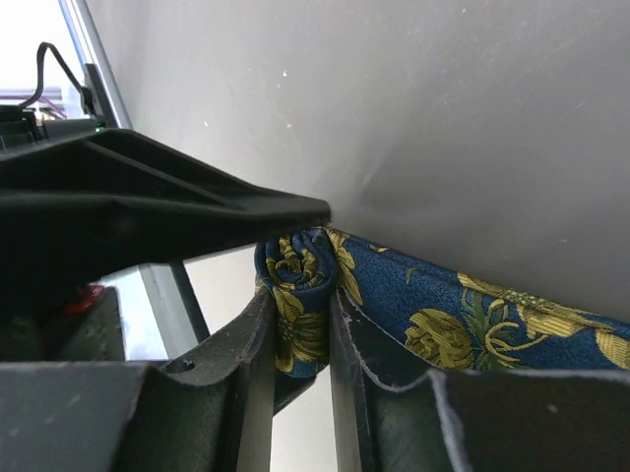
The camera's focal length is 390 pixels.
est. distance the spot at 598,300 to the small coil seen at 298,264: 8.8 cm.
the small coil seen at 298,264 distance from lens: 14.0 cm.
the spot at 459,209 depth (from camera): 10.6 cm.
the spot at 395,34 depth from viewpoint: 11.1 cm.
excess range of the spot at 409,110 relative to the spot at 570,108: 3.3 cm.
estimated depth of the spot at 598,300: 8.3 cm.
